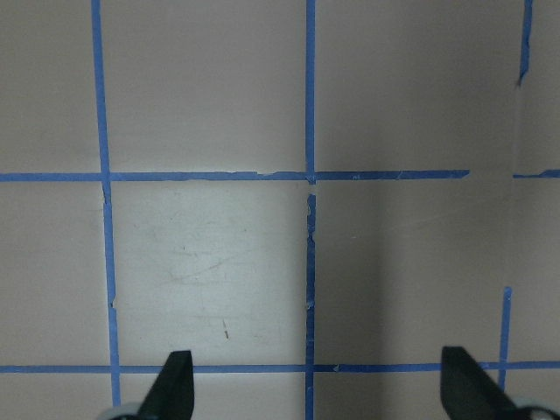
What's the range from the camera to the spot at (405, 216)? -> approximately 48.2 cm
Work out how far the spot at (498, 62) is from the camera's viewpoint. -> approximately 46.1 cm
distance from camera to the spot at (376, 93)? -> approximately 46.4 cm
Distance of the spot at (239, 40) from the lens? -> approximately 45.6 cm
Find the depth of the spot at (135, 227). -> approximately 48.1 cm
